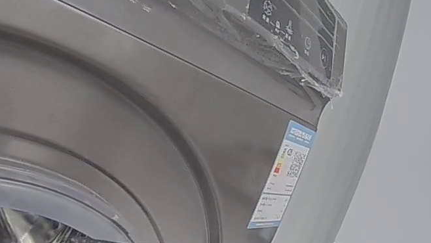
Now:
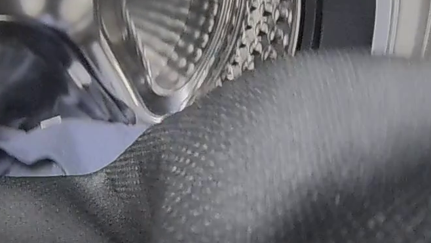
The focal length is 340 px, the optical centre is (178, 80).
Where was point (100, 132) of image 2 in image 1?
out of view
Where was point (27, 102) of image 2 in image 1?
out of view
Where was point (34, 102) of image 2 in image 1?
out of view
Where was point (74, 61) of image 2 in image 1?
out of view
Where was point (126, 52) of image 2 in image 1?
out of view
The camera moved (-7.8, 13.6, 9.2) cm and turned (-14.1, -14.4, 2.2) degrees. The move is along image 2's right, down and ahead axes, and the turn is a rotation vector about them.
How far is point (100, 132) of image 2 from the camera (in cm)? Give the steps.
Same point in image 1: out of view, so can't triangulate
Depth by eye ≈ 27.7 cm
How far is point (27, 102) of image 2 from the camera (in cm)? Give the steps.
Same point in image 1: out of view, so can't triangulate
Depth by eye ≈ 43.5 cm
